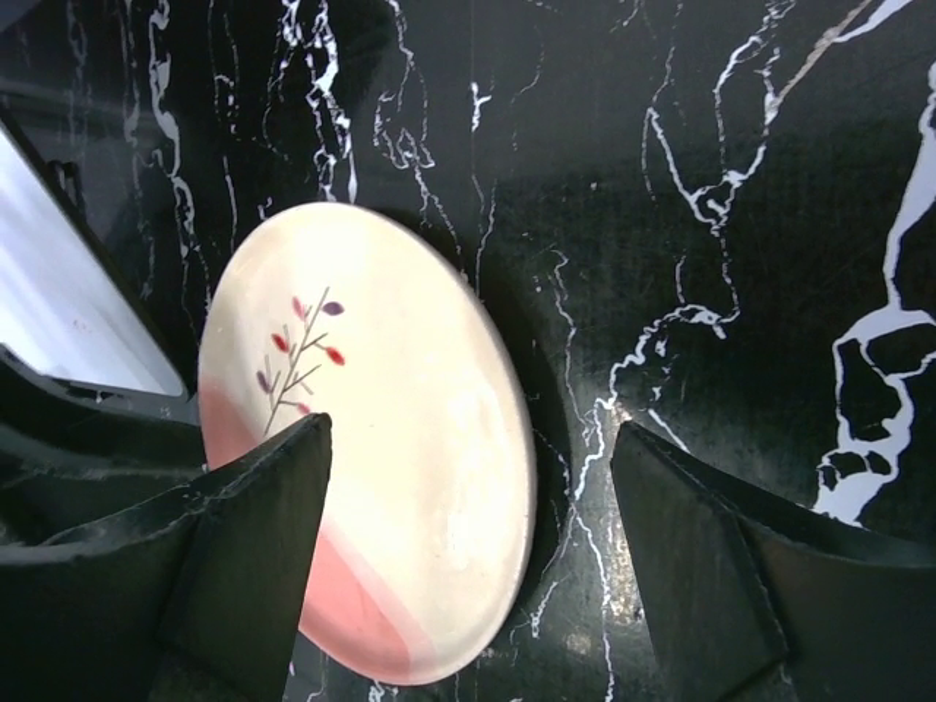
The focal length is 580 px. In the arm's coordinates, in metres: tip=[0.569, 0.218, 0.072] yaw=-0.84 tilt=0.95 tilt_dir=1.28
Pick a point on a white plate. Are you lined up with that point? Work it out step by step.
White plate: pixel (427, 522)
Where the gripper would land, going straight down: (568, 399)
Offset right in the picture ≈ -0.059 m
Offset up in the picture ≈ -0.056 m
Picture right, in the arm's axes = (cos(yaw), sin(yaw)) = (cos(-0.84), sin(-0.84)) = (0.667, -0.745)
Picture up, in the arm's axes = (-sin(yaw), cos(yaw)) = (0.745, 0.667)
Move = offset right × picture right + offset up × picture up = -0.059 × (0.667, -0.745) + (-0.056) × (0.745, 0.667) = (-0.081, 0.007) m
Goal = tip + move = (0.569, 0.218) + (-0.081, 0.007) = (0.488, 0.225) m
Distance to move = √((-0.081)² + 0.007²) = 0.081 m
Lined up (within 0.02 m)? 0.081 ≥ 0.02, so no
